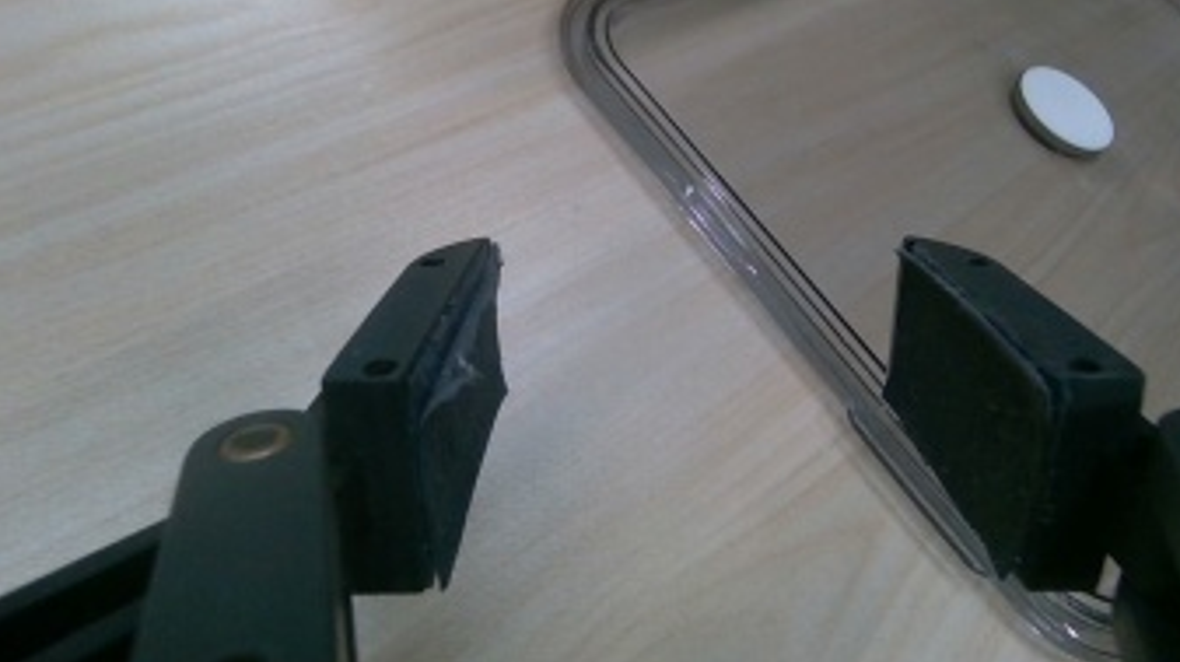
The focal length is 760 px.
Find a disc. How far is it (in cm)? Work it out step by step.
Position in the image: (1062, 106)
Opposite edges: (1012, 87), (1113, 137)
Size in the image = √((1113 − 1012)² + (137 − 87)²) = 113 px
Physical size ≈ 3.7 cm
Distance = focal length × physical size / size in the image = 760 × 3.7 / 113 = 24.9 cm
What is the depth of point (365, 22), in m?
0.182
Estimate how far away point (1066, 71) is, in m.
0.272
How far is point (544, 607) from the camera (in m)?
0.128
